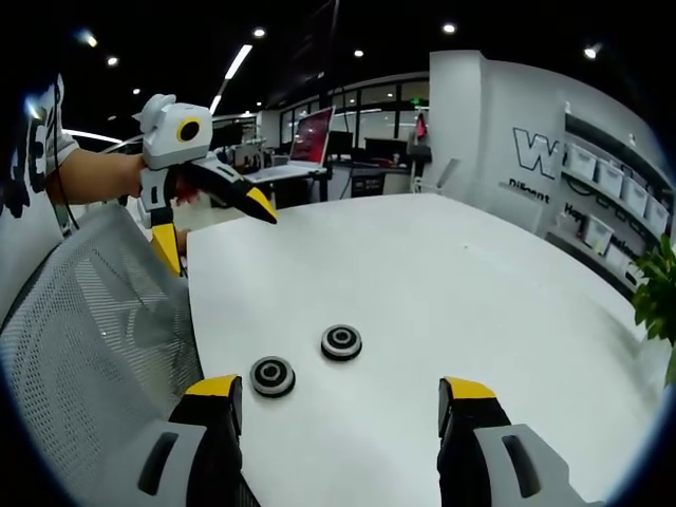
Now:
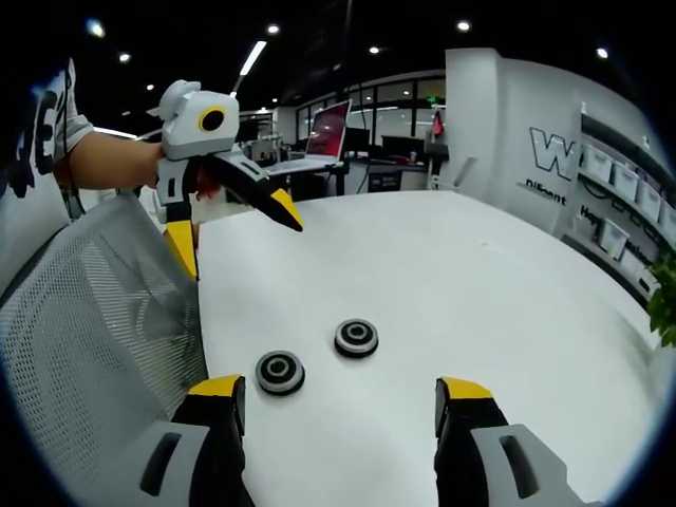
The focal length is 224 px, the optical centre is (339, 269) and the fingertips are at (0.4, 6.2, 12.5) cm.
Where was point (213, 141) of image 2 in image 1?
[190, 149]
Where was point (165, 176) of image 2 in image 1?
[148, 185]
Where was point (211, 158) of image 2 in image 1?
[189, 166]
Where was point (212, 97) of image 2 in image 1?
[189, 110]
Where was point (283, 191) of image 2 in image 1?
[261, 194]
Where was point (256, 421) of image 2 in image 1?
[252, 423]
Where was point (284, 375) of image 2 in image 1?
[276, 379]
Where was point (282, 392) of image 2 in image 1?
[275, 394]
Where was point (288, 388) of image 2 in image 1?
[280, 390]
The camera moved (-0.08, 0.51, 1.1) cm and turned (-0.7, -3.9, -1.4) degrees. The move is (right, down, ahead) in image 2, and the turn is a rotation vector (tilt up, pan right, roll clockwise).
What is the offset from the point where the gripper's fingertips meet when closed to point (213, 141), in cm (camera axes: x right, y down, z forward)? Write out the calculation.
Same point in image 1: (190, 149)
Lens distortion: too large to triangulate
Depth by eye ≈ 16.5 cm
Right of the camera ≈ -12.2 cm
Down from the camera ≈ -12.4 cm
Offset = (right, down, depth) - fingertips = (-12.2, -12.4, 16.5) - (0.4, 6.2, 12.5) = (-12.6, -18.6, 4.0) cm
Is that point where the fingertips would close? no
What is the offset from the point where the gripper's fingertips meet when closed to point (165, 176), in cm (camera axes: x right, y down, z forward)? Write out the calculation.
Same point in image 1: (148, 185)
Lens distortion: too large to triangulate
Depth by eye ≈ 14.4 cm
Right of the camera ≈ -15.9 cm
Down from the camera ≈ -8.4 cm
Offset = (right, down, depth) - fingertips = (-15.9, -8.4, 14.4) - (0.4, 6.2, 12.5) = (-16.3, -14.6, 1.9) cm
Is that point where the fingertips would close? no
